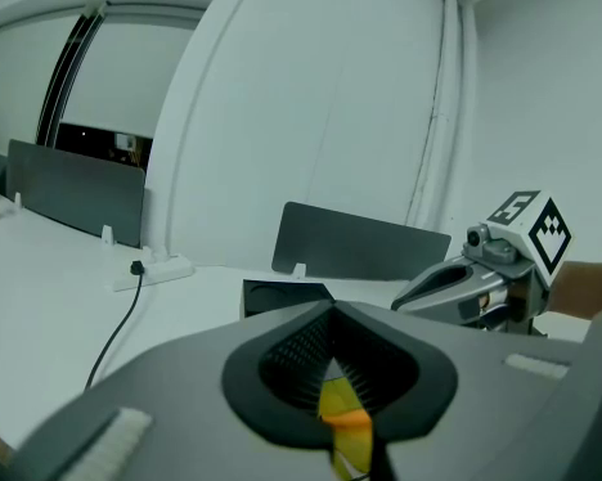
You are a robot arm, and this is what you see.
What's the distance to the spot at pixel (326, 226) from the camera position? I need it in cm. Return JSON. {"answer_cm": 63}
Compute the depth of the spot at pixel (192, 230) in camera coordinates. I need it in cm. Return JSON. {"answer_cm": 66}
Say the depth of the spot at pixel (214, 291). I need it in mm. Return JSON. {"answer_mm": 502}
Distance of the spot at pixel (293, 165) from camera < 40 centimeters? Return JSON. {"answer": false}
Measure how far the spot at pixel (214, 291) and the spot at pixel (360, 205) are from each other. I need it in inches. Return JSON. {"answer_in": 24}
